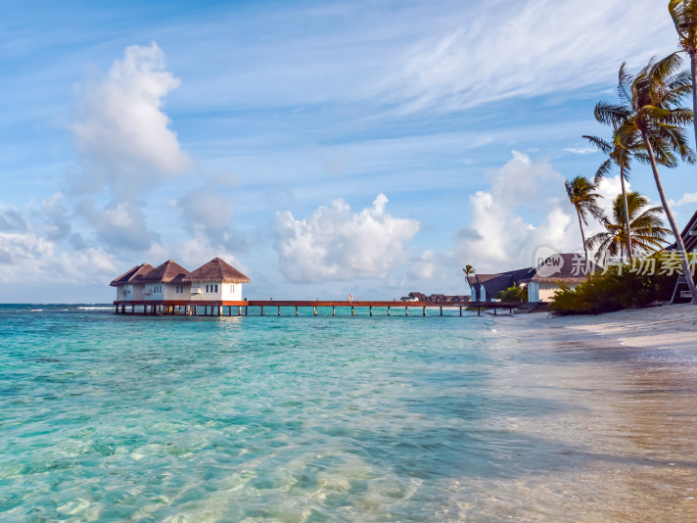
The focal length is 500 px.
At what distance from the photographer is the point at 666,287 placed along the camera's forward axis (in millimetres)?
22285

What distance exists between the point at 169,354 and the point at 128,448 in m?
10.5

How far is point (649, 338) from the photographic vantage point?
45.8 feet

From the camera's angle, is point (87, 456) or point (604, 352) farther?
point (604, 352)

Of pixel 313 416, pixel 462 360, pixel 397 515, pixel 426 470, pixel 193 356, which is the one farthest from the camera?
pixel 193 356

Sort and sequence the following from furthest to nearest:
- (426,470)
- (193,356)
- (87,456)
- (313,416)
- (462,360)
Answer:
(193,356) → (462,360) → (313,416) → (87,456) → (426,470)

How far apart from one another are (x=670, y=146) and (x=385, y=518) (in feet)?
76.2

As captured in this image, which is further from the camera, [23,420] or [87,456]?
[23,420]

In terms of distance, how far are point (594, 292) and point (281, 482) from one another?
26385 mm

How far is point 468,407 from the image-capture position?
20.7 feet

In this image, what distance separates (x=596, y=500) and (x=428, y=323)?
34.5 m

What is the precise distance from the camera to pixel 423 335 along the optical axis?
74.1 feet

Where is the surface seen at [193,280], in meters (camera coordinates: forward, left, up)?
(45.66, 14.10, -1.74)

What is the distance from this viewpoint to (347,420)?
5.96m

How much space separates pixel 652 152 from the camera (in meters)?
20.2

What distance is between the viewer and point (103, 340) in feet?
67.4

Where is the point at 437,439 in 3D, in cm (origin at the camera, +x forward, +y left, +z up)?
(488, -87, -175)

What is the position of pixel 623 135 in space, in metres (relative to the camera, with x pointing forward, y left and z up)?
(21.02, -11.75, 5.38)

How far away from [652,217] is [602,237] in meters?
3.34

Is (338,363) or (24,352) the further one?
(24,352)

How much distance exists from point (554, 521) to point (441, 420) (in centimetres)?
287

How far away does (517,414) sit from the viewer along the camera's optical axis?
18.8 feet

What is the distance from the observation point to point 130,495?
3794 millimetres
